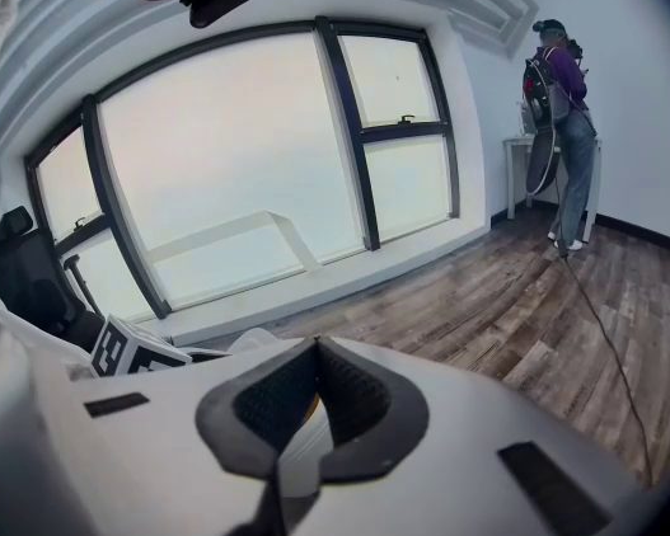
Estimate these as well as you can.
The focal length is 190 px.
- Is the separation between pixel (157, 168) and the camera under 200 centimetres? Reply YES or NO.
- YES
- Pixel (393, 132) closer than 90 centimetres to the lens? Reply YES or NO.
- NO
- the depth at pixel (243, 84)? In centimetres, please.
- The depth is 77.0 centimetres.
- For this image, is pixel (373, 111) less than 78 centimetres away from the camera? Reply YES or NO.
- NO
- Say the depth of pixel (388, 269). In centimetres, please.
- Roughly 119.4 centimetres.
